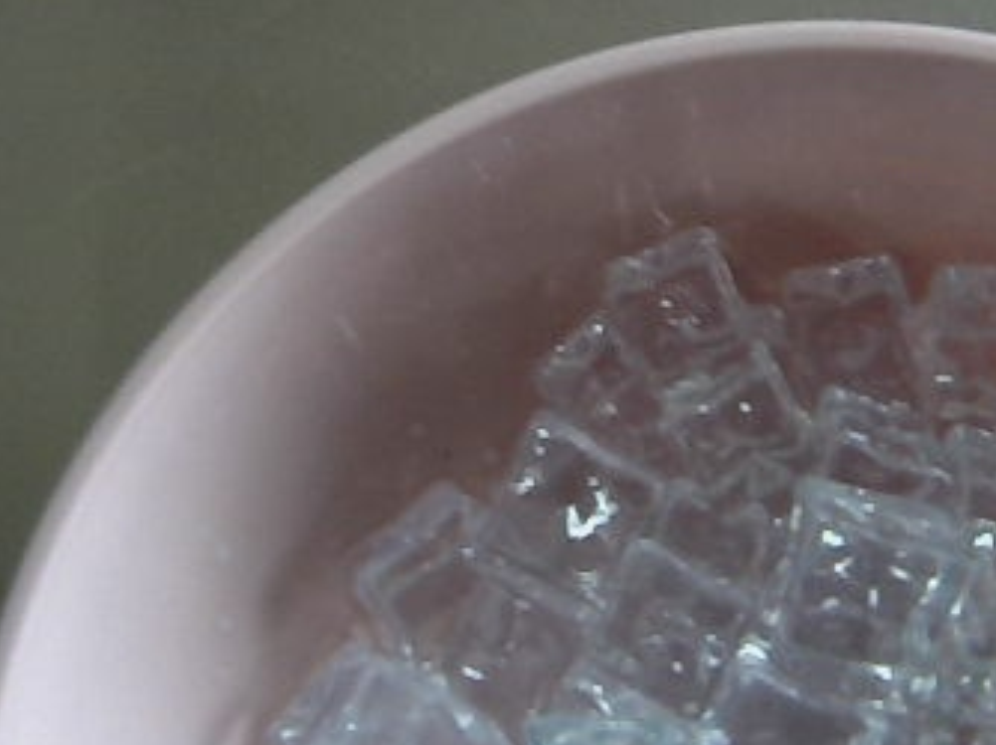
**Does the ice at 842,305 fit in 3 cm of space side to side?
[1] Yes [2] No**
[1]

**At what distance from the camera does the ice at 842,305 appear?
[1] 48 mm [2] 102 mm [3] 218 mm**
[3]

